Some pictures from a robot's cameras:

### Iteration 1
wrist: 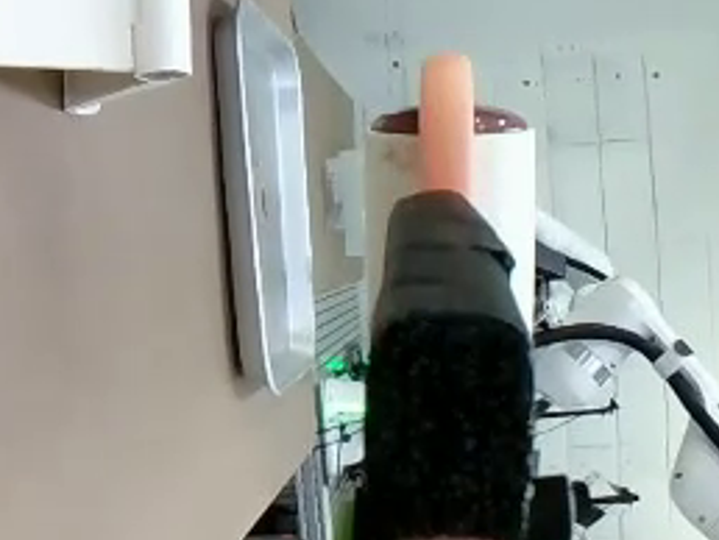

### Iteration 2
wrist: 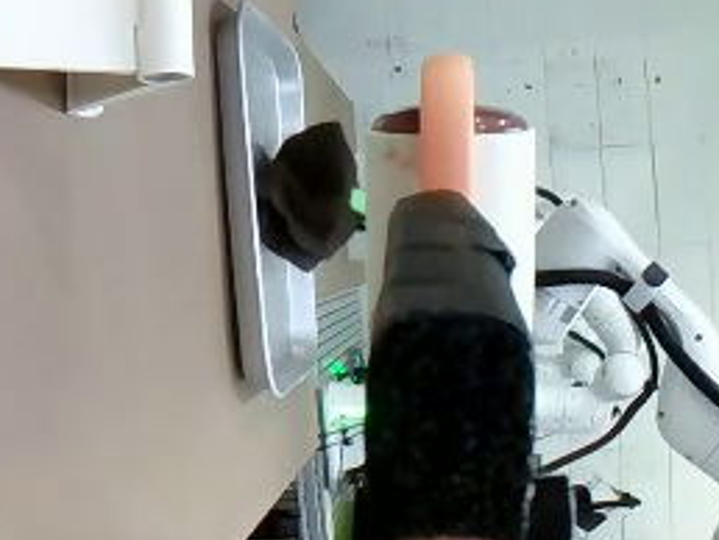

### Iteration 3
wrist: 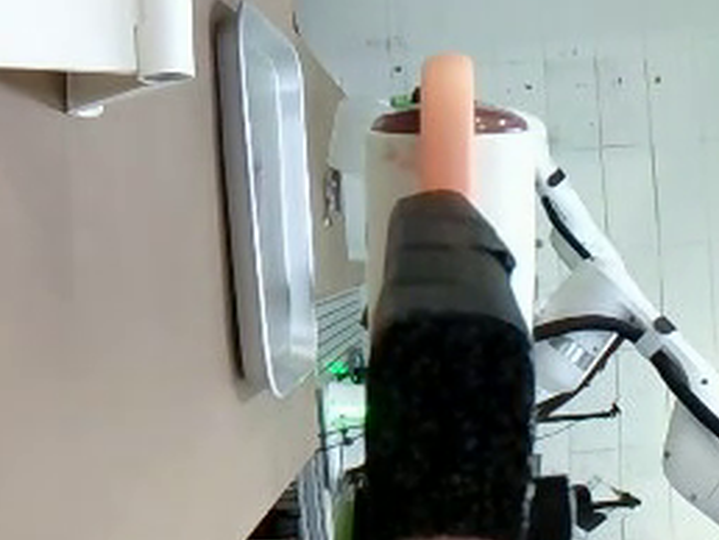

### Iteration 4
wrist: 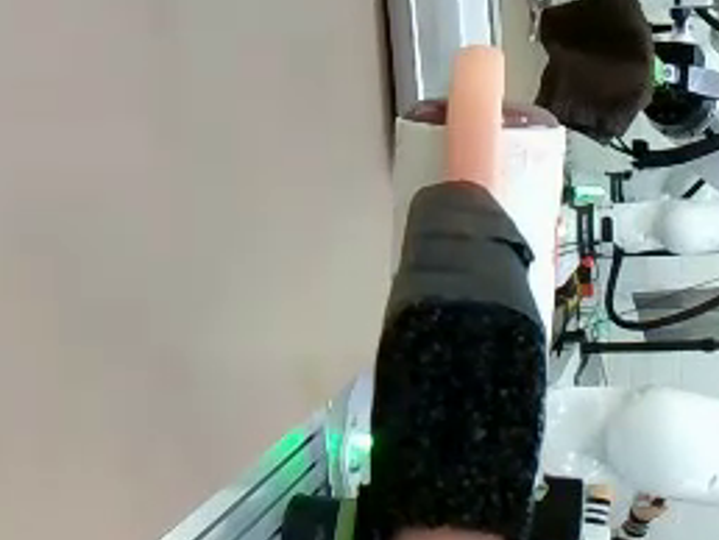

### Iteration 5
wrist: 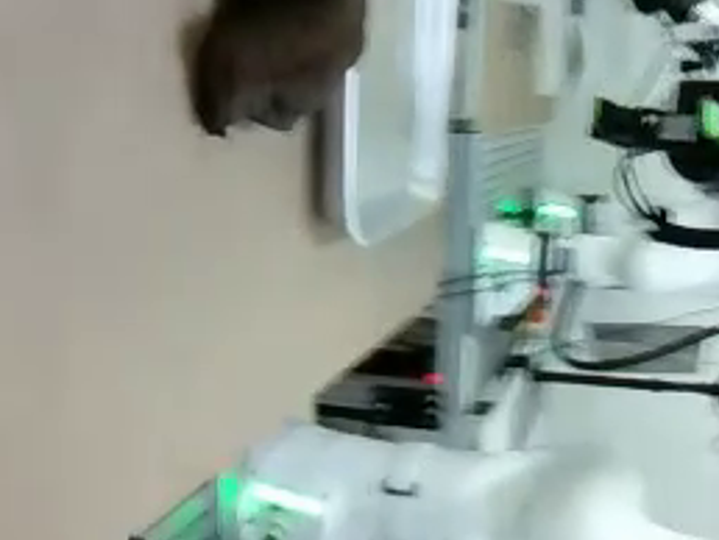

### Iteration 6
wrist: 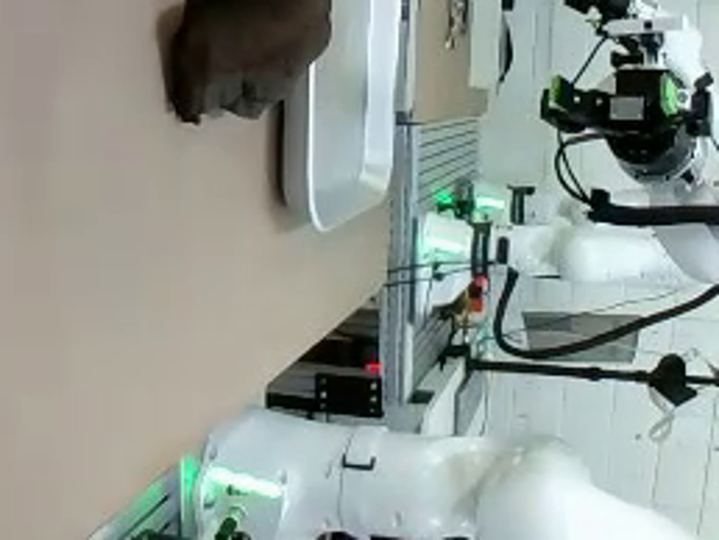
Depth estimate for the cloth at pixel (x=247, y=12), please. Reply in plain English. 1.9 ft.
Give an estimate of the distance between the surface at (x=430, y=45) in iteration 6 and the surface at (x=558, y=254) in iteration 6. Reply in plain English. Around 1.9 ft, point to point.
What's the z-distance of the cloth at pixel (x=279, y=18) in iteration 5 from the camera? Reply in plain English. The camera is 1.8 ft from the cloth at pixel (x=279, y=18) in iteration 5.
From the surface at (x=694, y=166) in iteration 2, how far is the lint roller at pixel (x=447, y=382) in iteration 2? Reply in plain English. Best guess: 13.1 ft.
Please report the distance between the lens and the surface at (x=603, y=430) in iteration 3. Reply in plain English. About 12.6 ft from the camera.
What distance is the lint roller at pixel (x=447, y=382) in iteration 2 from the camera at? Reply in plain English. Approximately 0.3 ft.
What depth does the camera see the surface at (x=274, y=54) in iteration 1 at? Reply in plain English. 3.5 ft, roughly.
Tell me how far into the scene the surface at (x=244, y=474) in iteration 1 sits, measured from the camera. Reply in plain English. Around 2.9 ft.
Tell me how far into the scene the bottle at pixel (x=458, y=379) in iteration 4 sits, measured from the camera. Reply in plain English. The bottle at pixel (x=458, y=379) in iteration 4 sits about 0.4 ft away.
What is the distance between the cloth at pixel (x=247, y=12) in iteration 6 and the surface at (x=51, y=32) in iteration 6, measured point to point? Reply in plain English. roughly 0.5 ft
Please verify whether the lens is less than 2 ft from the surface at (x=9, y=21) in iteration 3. Yep.
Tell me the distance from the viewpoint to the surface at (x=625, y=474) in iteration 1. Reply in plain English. The depth is 12.6 ft.
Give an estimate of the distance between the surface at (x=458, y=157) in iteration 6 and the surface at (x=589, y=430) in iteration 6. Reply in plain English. My estimate is 5.4 ft.
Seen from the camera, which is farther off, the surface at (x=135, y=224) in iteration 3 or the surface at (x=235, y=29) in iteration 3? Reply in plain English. the surface at (x=235, y=29) in iteration 3
